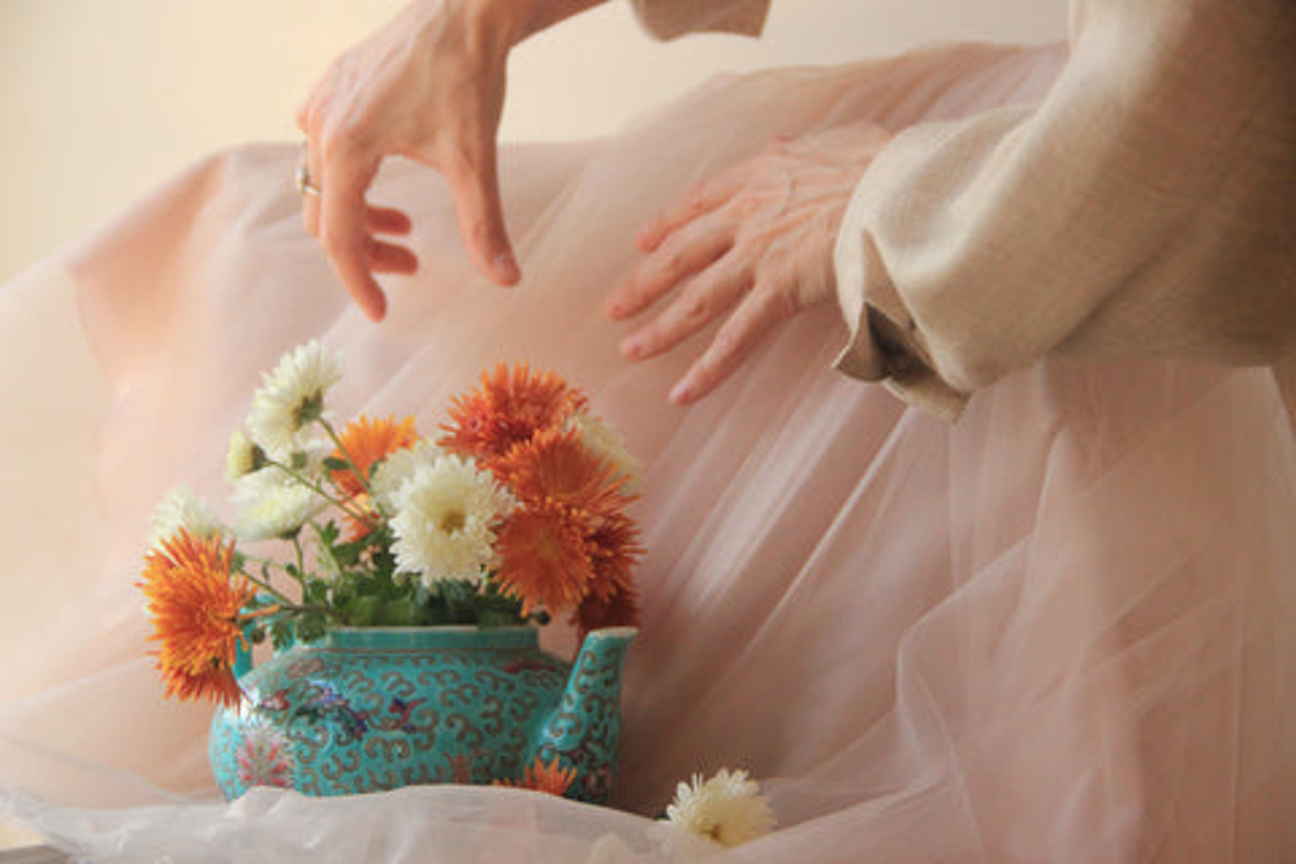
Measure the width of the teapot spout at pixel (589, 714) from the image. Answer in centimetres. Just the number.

2.7

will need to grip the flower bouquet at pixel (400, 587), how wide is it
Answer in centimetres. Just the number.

21.3

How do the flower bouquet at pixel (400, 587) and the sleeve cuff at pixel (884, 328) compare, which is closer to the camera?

sleeve cuff

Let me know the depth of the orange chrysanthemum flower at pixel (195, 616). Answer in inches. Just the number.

34.9

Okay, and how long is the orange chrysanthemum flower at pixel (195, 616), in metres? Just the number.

0.068

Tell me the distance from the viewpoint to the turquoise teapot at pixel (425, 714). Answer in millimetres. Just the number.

878

